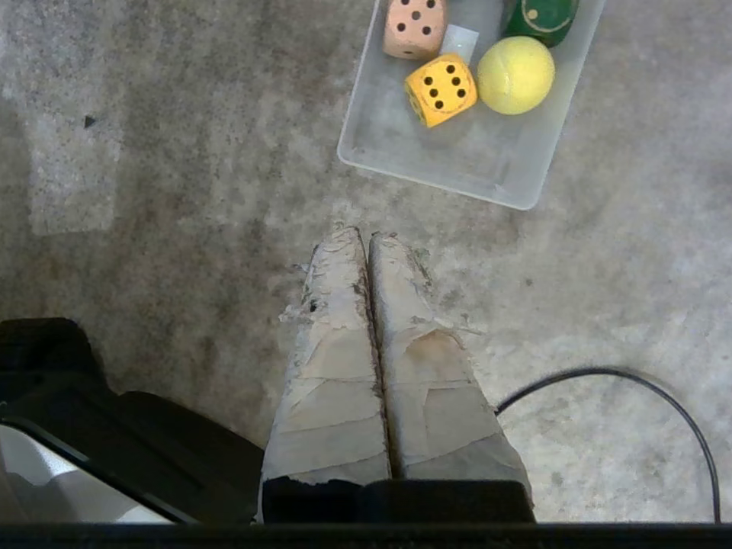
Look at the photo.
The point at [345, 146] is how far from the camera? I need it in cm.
Its depth is about 49.7 centimetres.
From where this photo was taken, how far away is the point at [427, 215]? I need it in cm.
Roughly 52.0 centimetres from the viewpoint.
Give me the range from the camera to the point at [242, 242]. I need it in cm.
The depth is 52.0 centimetres.
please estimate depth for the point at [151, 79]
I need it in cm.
I'd say 48.0 centimetres.
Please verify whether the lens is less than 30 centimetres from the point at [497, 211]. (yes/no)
No
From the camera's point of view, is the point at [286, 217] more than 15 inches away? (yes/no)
Yes
